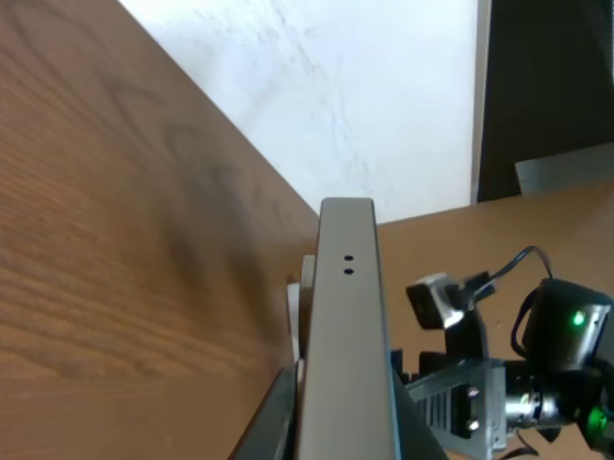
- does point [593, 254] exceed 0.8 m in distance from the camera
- yes
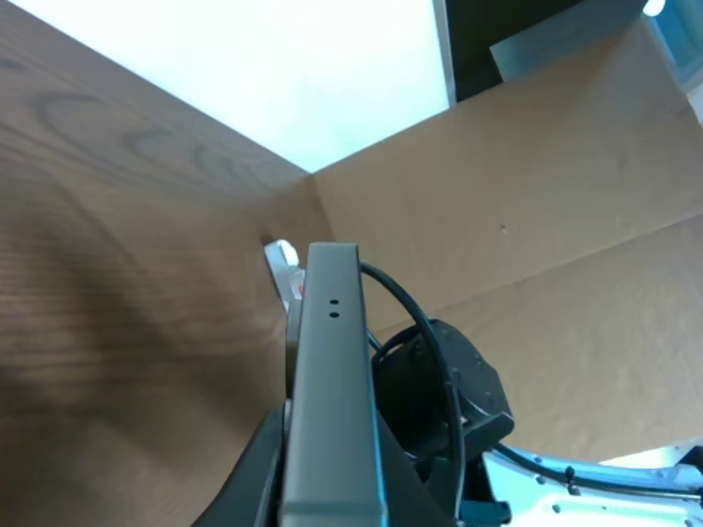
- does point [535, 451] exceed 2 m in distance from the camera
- no
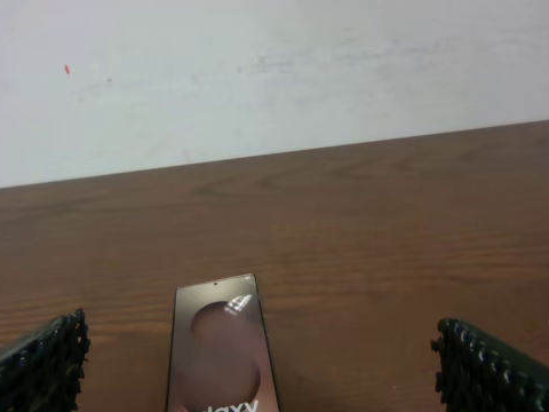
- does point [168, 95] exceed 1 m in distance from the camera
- no
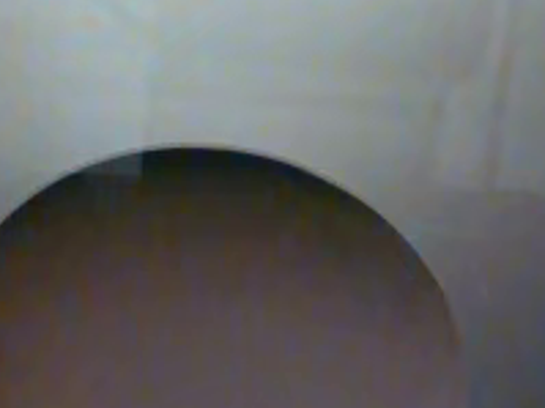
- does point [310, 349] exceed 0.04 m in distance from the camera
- yes
